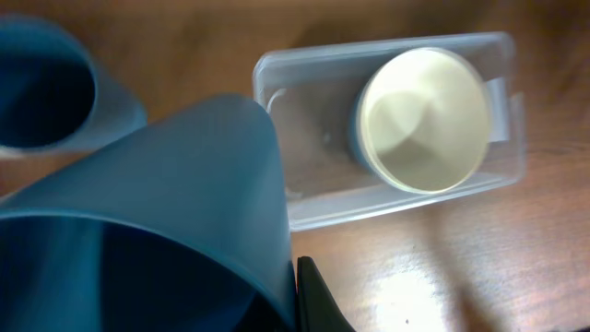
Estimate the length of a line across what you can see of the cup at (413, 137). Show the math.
Actual size: about 17.7 cm
Edges: (382, 179), (469, 63)
Apparent size = sqrt((469 - 382)^2 + (179 - 63)^2) = 145 px
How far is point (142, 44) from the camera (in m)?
0.372
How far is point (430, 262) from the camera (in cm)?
46.1
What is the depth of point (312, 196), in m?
0.420
